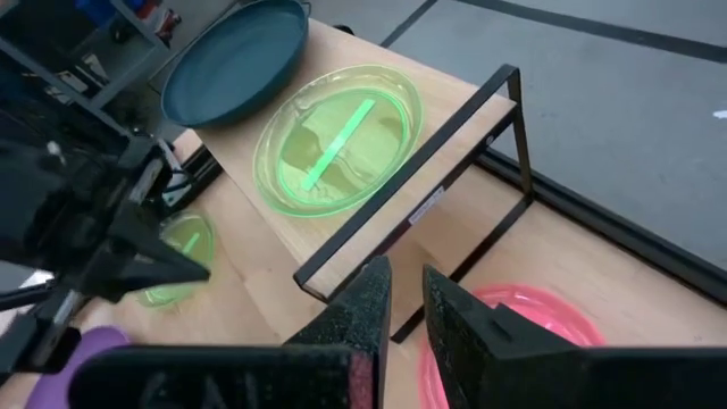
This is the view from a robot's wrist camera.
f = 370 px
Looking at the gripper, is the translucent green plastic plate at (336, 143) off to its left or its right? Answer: left
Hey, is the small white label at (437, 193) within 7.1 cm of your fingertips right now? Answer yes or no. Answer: no
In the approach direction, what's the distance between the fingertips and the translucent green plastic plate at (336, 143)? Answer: 8.7 in
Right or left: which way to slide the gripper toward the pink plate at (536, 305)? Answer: right
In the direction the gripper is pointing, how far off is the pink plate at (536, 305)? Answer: 7.2 in
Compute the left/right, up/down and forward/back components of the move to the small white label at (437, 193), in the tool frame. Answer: right 1.6 in; down 1.1 in; forward 6.1 in
